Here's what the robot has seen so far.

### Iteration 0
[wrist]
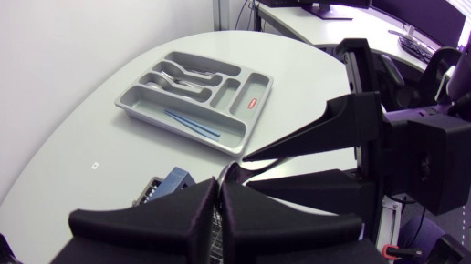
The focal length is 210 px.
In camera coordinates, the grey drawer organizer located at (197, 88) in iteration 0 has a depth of 0.581 m.
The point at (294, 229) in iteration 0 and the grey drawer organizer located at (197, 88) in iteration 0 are 0.573 m apart.

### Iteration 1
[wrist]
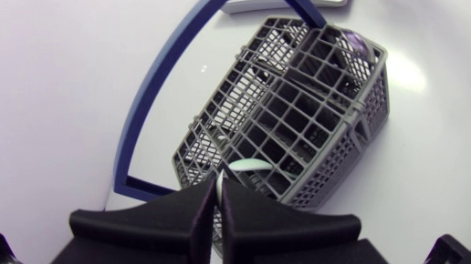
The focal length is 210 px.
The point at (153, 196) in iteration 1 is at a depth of 0.165 m.

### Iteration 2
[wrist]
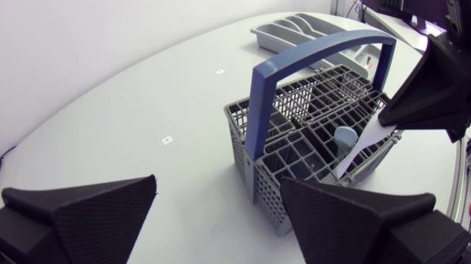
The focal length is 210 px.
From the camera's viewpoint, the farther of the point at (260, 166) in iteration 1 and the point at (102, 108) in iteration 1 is the point at (102, 108) in iteration 1.
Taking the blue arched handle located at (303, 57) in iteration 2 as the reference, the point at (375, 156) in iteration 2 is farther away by 0.048 m.

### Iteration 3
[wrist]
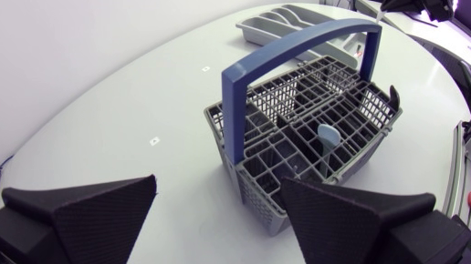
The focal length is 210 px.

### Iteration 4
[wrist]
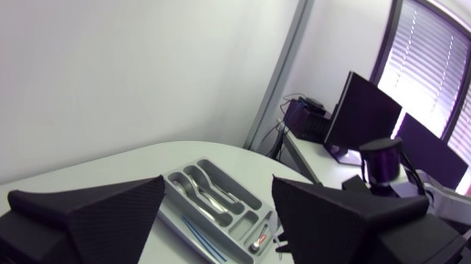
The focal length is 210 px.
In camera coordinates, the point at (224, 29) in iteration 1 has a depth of 0.486 m.
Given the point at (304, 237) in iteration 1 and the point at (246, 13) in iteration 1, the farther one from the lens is the point at (246, 13) in iteration 1.
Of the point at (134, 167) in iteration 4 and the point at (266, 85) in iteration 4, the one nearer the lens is the point at (134, 167) in iteration 4.
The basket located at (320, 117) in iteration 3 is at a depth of 0.213 m.
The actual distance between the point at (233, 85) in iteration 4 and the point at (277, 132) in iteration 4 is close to 0.675 m.
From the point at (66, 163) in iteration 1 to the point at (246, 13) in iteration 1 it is 0.776 m.
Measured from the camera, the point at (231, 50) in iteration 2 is 0.587 m away.
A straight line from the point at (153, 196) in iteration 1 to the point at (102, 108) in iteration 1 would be 0.597 m long.
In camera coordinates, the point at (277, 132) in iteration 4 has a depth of 1.561 m.
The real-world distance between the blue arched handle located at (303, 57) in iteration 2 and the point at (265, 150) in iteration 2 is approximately 0.090 m.
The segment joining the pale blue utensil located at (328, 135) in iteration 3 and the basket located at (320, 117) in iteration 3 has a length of 0.040 m.
